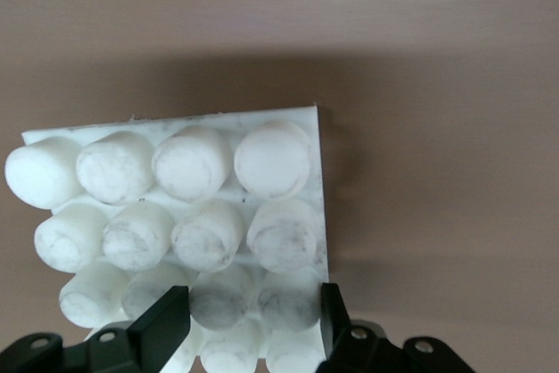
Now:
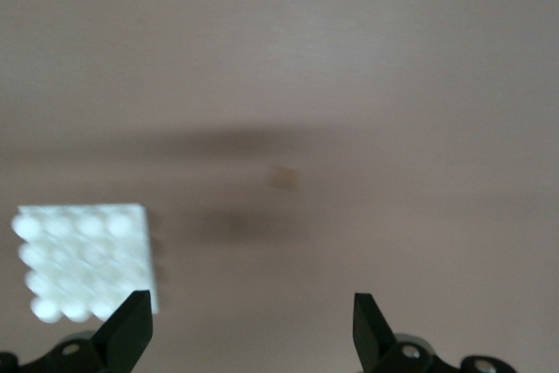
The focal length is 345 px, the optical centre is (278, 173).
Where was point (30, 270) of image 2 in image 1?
out of view
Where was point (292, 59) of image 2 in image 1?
out of view
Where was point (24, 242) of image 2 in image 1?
out of view
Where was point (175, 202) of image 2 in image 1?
out of view
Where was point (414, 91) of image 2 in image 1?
out of view
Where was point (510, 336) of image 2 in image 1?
out of view
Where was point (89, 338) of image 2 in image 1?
on the gripper
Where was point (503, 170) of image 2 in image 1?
out of view
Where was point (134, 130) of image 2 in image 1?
out of view
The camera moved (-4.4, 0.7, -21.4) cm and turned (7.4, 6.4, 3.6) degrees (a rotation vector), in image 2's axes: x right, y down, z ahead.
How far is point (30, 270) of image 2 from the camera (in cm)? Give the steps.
Same point in image 1: out of view, so can't triangulate
Estimated depth ≈ 38.0 cm
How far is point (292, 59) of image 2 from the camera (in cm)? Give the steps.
Same point in image 1: out of view, so can't triangulate
Estimated depth ≈ 32.8 cm
